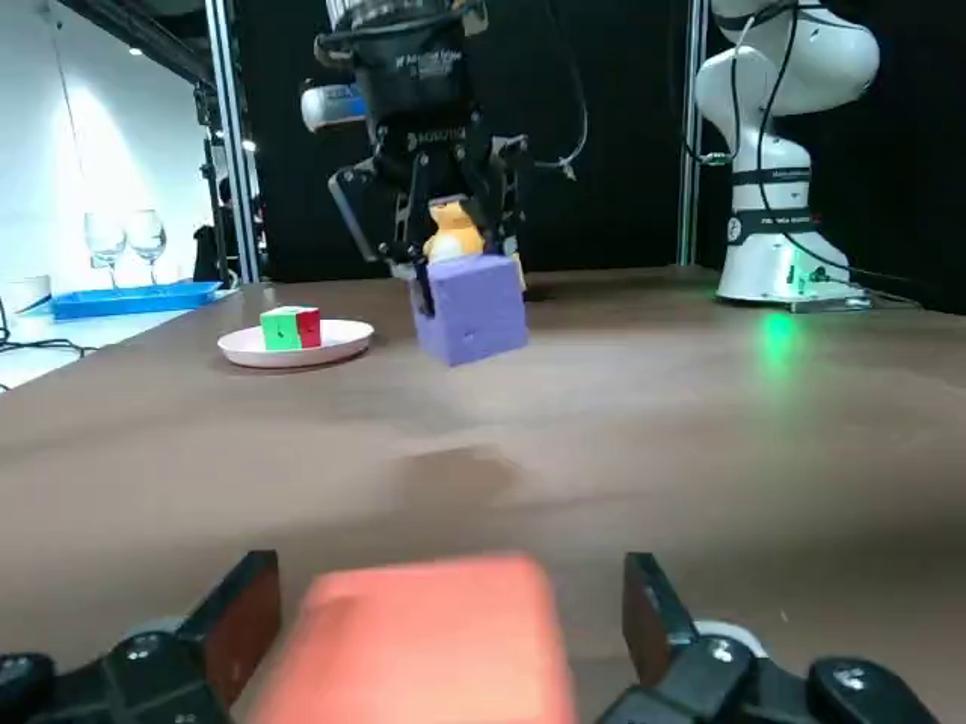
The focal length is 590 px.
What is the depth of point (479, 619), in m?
0.14
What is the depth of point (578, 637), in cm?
22.6
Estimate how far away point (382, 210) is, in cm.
39.0
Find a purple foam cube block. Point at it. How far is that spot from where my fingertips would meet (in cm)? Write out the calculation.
Where the fingertips would meet: at (454, 560), depth: about 15.6 cm
Purple foam cube block: at (471, 309), depth: about 34.1 cm
Ahead = object depth - fingertip depth = 34.1 - 15.6 = 18.5 cm
Right of the fingertips: about 0.0 cm
Down from the fingertips: about -8.6 cm
Straight-line distance = sqrt(ahead^2 + right^2 + down^2) = sqrt(18.5^2 + 0.0^2 + (-8.6)^2) = 20.4 cm
